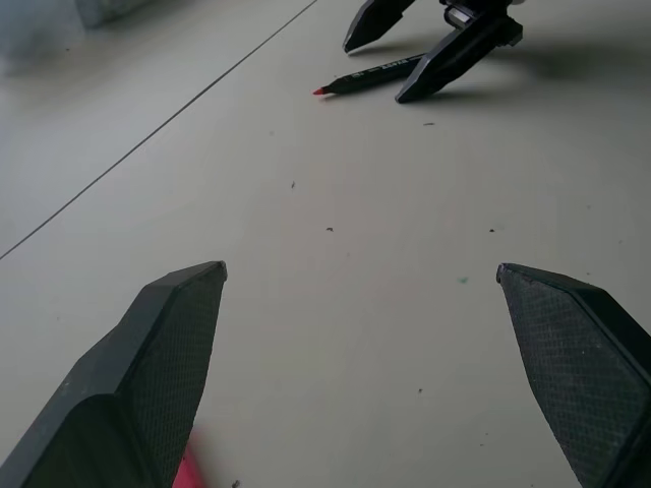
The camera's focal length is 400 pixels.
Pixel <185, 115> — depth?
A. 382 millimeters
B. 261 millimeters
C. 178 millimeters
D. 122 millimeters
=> B
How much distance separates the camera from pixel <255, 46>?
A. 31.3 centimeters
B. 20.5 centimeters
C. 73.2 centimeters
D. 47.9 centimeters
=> A
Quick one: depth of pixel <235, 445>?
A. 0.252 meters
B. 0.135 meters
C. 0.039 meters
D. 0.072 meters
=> B
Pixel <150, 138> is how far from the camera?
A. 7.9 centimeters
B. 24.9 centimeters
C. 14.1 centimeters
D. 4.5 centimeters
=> B
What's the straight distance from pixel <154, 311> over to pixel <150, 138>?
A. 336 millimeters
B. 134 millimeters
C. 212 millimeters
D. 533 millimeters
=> C
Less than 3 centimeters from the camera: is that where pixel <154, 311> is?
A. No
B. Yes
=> A
